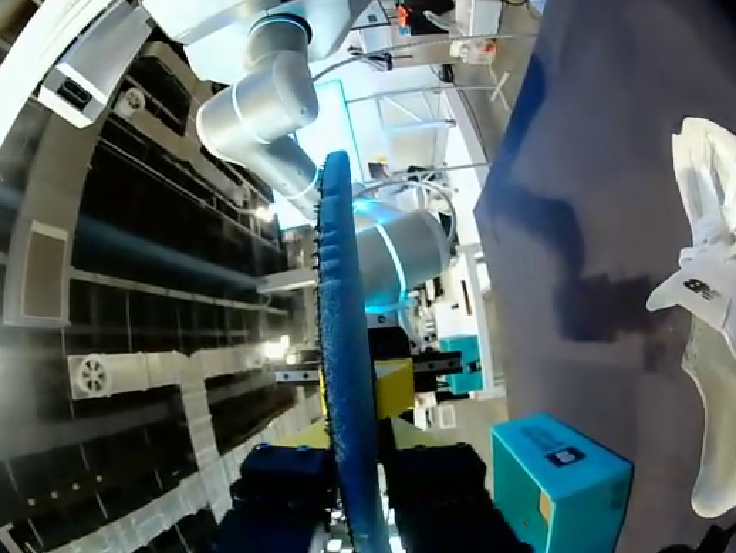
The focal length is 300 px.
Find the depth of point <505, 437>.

approximately 0.50 m

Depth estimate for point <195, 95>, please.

approximately 4.63 m

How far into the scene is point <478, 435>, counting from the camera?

approximately 4.60 m

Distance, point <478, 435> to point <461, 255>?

approximately 4.50 m

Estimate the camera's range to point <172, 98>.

approximately 4.11 m

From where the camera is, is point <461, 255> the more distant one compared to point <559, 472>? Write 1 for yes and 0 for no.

1

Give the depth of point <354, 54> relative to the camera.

approximately 2.47 m

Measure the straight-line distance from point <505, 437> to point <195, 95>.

approximately 6.96 m

